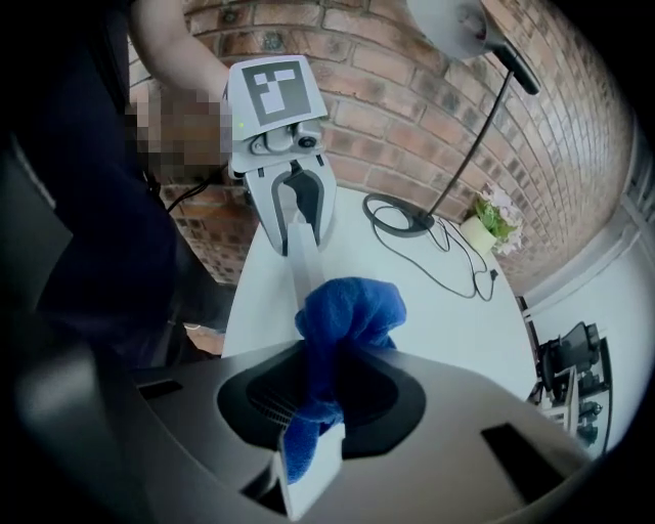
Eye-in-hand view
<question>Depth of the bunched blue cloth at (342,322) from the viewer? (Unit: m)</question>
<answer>Roughly 0.105 meters</answer>
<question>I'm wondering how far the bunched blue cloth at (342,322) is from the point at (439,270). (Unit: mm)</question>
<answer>Roughly 290 millimeters</answer>
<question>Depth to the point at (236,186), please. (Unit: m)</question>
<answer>Roughly 0.357 meters</answer>
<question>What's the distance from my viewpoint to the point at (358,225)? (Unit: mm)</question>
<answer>Roughly 296 millimeters</answer>
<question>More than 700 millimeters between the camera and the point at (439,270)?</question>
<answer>No</answer>
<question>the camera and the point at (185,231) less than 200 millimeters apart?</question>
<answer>No</answer>
